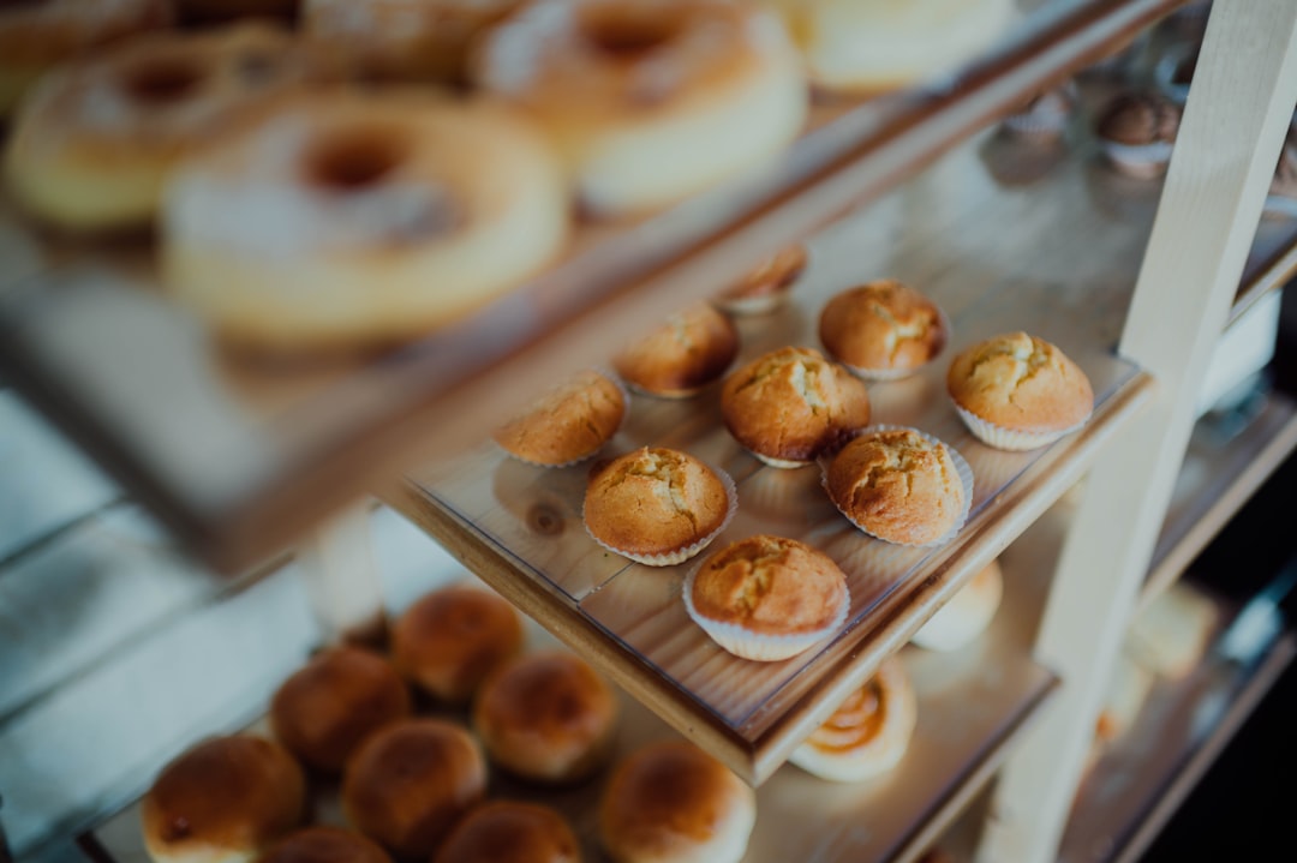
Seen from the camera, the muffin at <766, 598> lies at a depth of 60.0 cm.
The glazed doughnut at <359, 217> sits 37.8 cm from the camera.
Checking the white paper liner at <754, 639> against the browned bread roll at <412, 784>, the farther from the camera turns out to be the browned bread roll.
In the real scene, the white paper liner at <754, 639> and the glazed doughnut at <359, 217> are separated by 28.1 cm, point to point.
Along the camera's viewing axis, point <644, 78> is 42.2 cm out.
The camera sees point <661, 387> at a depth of 72.3 cm.
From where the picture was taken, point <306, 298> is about 37.2 cm away.
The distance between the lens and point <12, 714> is 81.7 cm.
